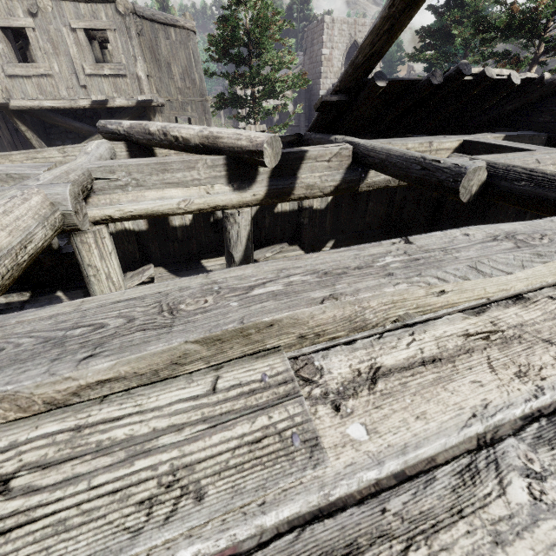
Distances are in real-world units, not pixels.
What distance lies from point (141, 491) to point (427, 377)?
2.66 feet

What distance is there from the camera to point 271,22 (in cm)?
1377

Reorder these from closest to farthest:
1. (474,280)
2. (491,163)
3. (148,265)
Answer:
(474,280) → (491,163) → (148,265)

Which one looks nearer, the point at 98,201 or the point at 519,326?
the point at 519,326

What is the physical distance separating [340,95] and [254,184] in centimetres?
261

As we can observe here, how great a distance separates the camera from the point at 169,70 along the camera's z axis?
474 inches

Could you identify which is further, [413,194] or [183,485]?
[413,194]

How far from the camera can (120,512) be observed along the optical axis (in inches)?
22.1

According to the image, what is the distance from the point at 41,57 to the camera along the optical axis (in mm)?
9195

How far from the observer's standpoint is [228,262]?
5.39 m

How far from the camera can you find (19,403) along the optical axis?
0.72 metres

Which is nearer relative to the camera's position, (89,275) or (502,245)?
(502,245)

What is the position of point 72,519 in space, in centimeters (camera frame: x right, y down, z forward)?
(-41, 48, 55)

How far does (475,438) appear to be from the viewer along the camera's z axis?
0.70 meters

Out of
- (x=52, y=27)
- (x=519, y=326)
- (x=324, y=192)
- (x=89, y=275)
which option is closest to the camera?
(x=519, y=326)

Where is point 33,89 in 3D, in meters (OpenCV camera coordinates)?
(-8.37, -6.44, 9.52)

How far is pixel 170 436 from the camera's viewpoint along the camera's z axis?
69 centimetres

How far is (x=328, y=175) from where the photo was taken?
4.97 m

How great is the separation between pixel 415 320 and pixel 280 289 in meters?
0.54

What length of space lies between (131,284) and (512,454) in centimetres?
739

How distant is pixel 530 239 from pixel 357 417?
1.33 metres

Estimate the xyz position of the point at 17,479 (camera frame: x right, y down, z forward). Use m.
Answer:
(-0.57, 0.44, 0.61)

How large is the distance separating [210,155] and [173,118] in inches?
417
